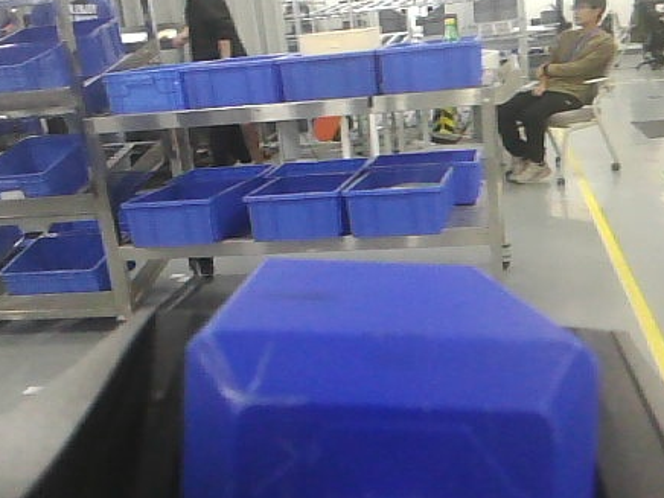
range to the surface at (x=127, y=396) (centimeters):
9
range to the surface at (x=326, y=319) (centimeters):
9
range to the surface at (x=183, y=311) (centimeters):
10
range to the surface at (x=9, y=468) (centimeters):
7
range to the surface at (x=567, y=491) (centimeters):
7
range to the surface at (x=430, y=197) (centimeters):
248
